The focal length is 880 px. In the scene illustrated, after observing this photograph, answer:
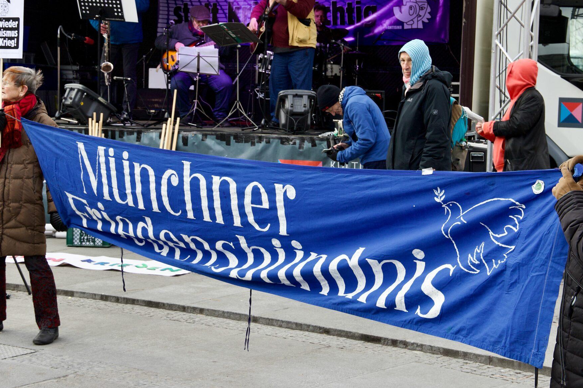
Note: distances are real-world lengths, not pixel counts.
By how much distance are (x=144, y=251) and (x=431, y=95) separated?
8.86 feet

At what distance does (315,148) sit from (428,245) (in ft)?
19.2

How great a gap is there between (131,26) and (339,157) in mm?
7269

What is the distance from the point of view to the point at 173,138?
430 inches

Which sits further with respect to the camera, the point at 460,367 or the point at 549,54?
the point at 549,54

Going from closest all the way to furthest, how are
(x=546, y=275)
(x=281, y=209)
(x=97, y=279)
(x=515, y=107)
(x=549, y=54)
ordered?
(x=546, y=275) → (x=281, y=209) → (x=515, y=107) → (x=97, y=279) → (x=549, y=54)

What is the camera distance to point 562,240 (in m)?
3.99

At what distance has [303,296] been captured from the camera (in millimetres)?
5117

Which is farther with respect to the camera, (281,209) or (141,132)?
(141,132)

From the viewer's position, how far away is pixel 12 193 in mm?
6332

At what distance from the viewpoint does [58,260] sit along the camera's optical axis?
958cm

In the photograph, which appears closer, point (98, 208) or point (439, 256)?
point (439, 256)

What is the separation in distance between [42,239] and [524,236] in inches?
146

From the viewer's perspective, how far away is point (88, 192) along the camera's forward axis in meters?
6.23

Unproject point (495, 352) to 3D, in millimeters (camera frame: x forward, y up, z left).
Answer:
(4117, -740, -949)

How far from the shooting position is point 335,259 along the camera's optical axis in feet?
16.2

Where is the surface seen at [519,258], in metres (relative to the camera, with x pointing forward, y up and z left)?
(4.13, -0.30, -1.07)

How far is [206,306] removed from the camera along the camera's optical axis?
7641 mm

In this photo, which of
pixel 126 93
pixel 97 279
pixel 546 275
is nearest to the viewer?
pixel 546 275

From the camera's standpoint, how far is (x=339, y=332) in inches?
269

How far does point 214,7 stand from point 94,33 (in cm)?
237

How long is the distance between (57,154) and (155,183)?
0.98 meters

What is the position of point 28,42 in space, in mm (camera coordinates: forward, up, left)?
(15360, 2637, 4576)
